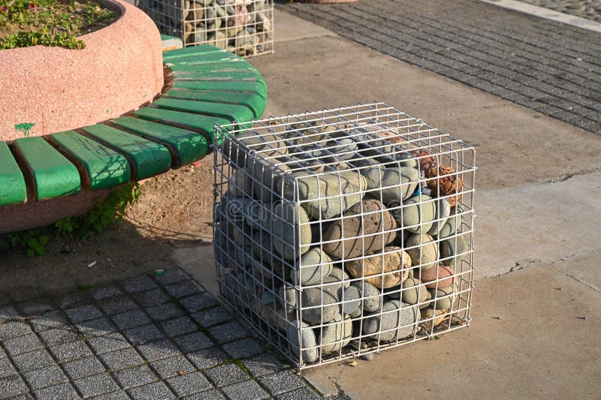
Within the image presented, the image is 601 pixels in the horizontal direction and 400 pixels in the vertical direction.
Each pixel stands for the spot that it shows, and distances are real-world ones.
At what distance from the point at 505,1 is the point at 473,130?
510cm

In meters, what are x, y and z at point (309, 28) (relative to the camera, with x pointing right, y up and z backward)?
(0.10, 2.02, -9.57)

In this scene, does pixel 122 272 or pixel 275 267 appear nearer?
pixel 275 267

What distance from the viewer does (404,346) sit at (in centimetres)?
384

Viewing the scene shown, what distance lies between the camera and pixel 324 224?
11.9 feet

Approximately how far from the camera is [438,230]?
3.77 metres

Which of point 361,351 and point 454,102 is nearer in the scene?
point 361,351

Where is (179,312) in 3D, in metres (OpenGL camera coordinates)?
(-0.60, -0.56, -4.07)

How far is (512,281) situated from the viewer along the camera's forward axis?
4.43 meters

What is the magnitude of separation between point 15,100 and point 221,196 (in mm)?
1267

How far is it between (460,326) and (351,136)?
1068mm

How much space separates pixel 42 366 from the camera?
11.9ft

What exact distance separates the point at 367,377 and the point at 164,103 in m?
2.25

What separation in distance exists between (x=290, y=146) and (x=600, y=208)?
2.52m

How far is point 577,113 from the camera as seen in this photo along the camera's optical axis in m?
7.04

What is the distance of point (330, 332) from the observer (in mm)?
3623

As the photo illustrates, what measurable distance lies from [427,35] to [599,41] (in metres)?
1.92

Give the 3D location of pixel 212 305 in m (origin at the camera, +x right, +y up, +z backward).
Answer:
(-0.45, -0.53, -4.14)

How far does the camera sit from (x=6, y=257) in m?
4.57

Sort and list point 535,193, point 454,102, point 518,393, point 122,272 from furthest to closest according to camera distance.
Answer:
point 454,102 > point 535,193 > point 122,272 > point 518,393

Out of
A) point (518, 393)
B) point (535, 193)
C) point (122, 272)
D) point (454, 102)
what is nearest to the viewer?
point (518, 393)

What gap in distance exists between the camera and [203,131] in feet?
14.7

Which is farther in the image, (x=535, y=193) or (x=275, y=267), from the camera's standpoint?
(x=535, y=193)
